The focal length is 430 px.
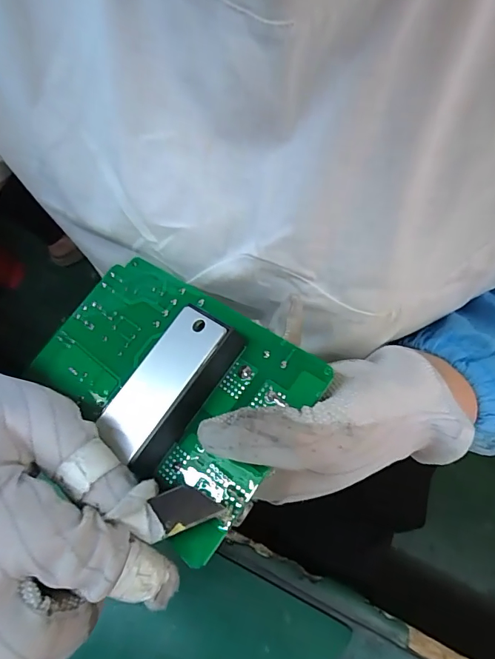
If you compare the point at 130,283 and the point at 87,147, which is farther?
the point at 130,283

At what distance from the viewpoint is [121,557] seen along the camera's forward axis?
0.15 metres

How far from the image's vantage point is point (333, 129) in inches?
7.18

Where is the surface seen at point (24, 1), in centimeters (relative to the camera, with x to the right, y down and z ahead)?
(-9.8, -14.4, 18.9)

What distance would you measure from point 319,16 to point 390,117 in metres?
0.05

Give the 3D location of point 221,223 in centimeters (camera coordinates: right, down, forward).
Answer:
(-1.3, -5.4, 22.0)

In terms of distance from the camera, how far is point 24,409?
158 mm

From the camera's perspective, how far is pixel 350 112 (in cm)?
17.7

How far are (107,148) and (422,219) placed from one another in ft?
0.52

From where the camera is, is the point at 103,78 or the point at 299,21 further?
the point at 103,78

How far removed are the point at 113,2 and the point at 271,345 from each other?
16.4cm

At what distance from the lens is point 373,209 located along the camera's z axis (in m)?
0.19

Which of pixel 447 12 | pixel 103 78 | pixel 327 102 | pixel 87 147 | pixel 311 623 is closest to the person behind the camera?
pixel 447 12

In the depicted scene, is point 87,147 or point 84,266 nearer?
point 87,147

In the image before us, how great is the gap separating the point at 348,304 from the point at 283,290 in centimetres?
3.5

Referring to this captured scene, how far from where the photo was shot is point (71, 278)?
133.6 cm

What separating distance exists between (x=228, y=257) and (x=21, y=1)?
5.66 inches

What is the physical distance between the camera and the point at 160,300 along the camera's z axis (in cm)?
23.5

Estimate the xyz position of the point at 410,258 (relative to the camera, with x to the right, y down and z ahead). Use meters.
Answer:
(0.077, -0.033, 0.203)

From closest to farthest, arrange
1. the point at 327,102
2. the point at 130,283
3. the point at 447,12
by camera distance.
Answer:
1. the point at 447,12
2. the point at 327,102
3. the point at 130,283

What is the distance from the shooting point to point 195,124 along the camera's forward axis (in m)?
0.20

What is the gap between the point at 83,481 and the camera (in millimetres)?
155

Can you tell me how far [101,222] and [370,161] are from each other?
0.15 m
